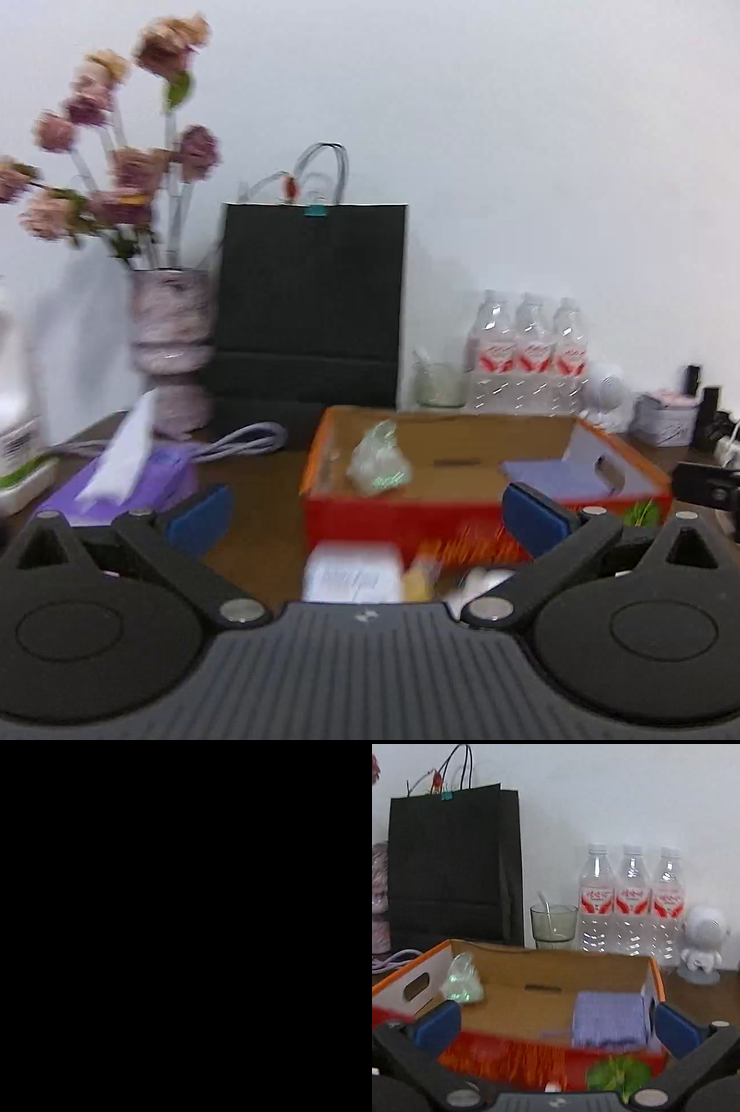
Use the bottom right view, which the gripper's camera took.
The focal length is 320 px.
Input: Give me the depth of the box at <510, 1053>.
Output: 0.266 m
Input: what depth is the cloth at <609, 1019> at
Output: 0.395 m
Input: Which has the larger distance to the camera, pixel <635, 999> or pixel <731, 860>?
Output: pixel <731, 860>
